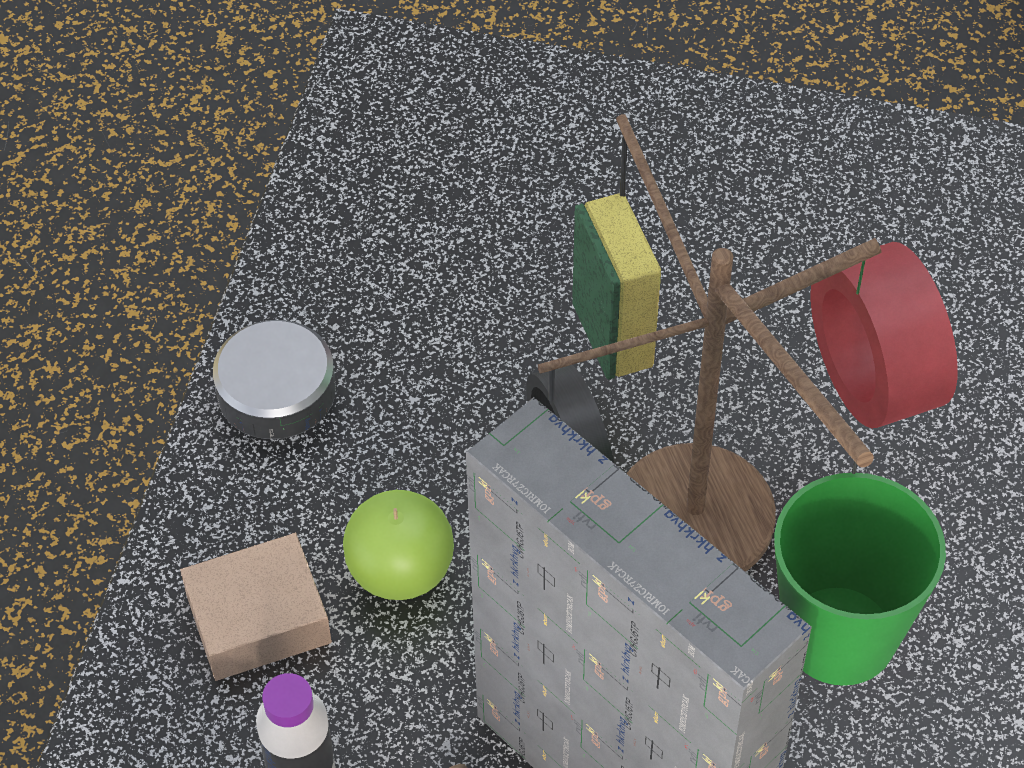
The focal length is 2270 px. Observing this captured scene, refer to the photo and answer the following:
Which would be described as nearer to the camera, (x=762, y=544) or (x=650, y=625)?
(x=650, y=625)

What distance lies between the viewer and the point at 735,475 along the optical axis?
156.7 centimetres

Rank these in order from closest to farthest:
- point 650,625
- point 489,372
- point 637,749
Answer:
point 650,625, point 637,749, point 489,372

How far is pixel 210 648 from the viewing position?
1468 millimetres

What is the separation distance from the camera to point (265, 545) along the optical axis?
1512mm

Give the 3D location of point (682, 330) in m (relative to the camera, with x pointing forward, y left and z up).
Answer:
(1.370, -0.103, 0.032)

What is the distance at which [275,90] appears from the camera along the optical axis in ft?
9.479

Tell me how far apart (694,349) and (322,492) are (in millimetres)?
291

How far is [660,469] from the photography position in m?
1.570

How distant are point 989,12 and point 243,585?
1.778 m

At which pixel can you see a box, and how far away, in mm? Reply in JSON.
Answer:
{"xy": [256, 606], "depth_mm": 1485}

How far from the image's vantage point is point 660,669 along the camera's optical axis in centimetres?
120.3

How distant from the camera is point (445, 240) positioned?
1.707 m

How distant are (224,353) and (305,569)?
0.621 ft

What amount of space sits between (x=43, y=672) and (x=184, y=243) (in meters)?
0.591

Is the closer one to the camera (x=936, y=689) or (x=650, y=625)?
(x=650, y=625)

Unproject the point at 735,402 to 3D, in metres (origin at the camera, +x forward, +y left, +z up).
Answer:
(1.619, -0.159, -0.013)

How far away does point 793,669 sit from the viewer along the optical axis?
1184 mm
